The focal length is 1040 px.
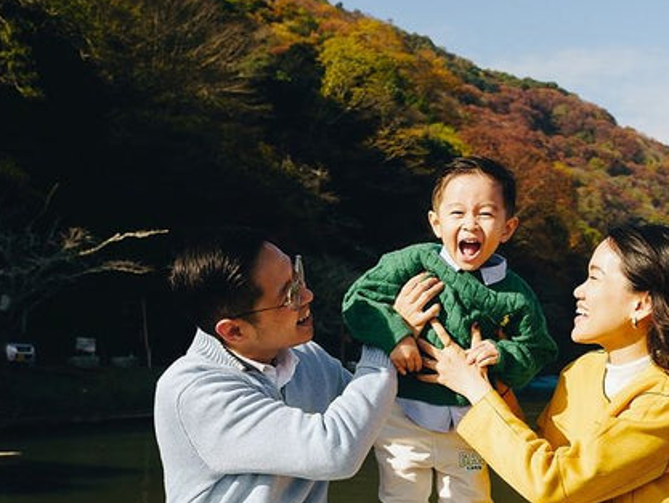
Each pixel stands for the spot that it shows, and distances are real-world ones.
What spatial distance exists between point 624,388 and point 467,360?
0.38m

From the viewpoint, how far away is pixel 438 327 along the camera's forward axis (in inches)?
100

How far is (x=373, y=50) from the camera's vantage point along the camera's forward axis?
146ft

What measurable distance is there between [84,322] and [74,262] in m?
4.16

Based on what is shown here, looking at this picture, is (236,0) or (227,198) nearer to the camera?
(227,198)

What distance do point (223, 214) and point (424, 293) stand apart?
25240mm

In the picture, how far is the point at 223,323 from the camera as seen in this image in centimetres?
227

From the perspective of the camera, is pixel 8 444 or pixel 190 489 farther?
pixel 8 444

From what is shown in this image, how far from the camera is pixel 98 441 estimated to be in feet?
64.1

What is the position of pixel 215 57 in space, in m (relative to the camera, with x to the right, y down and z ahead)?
(-3.58, -5.92, 32.61)

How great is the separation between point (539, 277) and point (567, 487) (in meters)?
42.9

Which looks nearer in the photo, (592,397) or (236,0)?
(592,397)

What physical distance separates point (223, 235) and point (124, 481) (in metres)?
13.3

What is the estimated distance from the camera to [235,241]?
230cm

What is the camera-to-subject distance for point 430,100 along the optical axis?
4990 centimetres

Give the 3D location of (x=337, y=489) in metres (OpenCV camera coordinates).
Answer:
(0.05, 3.32, 14.55)

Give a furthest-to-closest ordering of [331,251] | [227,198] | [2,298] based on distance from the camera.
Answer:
[331,251]
[227,198]
[2,298]

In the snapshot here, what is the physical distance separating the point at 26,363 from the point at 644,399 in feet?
77.1

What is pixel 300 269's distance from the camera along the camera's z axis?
2.35 meters

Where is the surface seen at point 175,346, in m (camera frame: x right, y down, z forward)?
(-4.42, 2.67, 29.84)

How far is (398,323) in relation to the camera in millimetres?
2521

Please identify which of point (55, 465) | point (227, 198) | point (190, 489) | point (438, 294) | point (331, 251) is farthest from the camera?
point (331, 251)

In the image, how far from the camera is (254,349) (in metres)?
2.31
